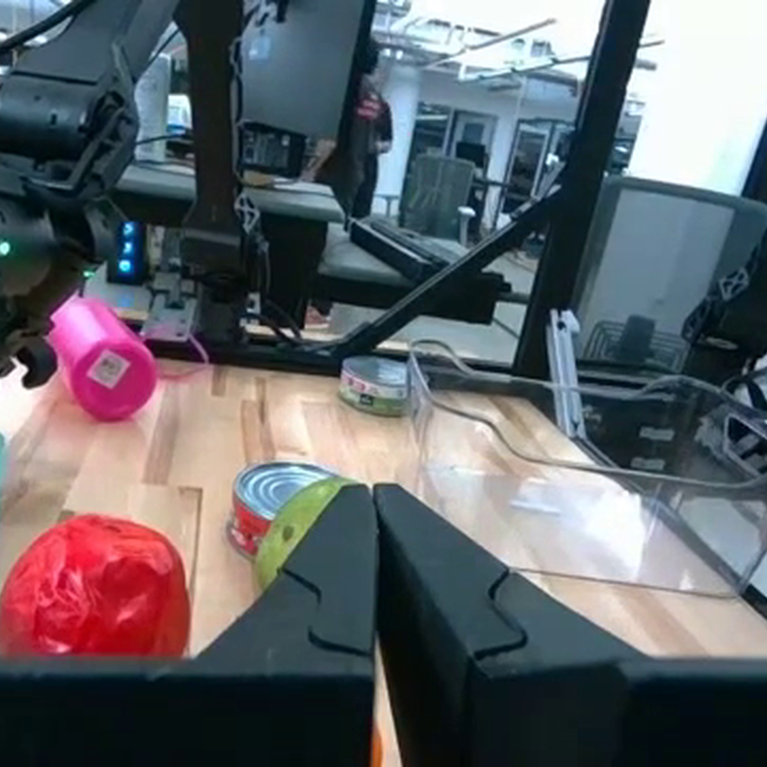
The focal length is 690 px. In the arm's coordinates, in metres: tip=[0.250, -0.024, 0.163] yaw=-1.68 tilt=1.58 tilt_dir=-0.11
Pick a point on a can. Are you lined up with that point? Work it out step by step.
Can: pixel (269, 482)
Spot straight below the gripper: below the image
Offset right in the image ≈ -0.016 m
Offset up in the image ≈ 0.303 m
Image right, in the arm's axes = (cos(yaw), sin(yaw)) = (cos(-1.68), sin(-1.68)) = (-0.109, -0.994)
Image up, in the arm's axes = (-sin(yaw), cos(yaw)) = (0.994, -0.109)
Move = offset right * image right + offset up * image up = -0.016 * (-0.109, -0.994) + 0.303 * (0.994, -0.109) = (0.303, -0.017) m
Goal = tip + move = (0.250, -0.024) + (0.303, -0.017) = (0.553, -0.041) m
Length of the move = sqrt(0.303^2 + (-0.017)^2) = 0.303 m
Lined up (within 0.02 m)? 0.303 >= 0.02, so no
